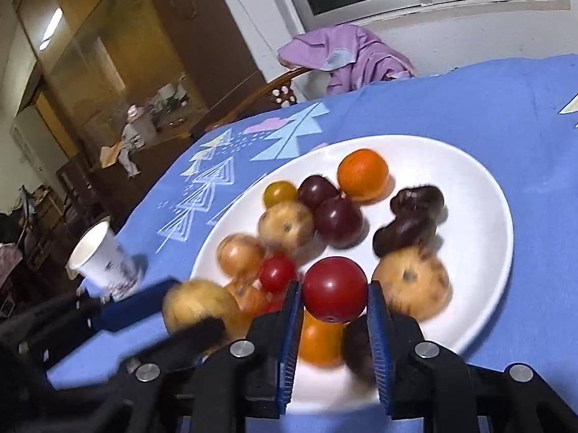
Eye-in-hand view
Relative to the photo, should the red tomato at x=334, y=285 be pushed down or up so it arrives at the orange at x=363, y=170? Up
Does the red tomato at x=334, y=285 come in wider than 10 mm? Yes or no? Yes
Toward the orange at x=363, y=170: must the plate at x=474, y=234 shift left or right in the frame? Left
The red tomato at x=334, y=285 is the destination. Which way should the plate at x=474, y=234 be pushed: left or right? Left
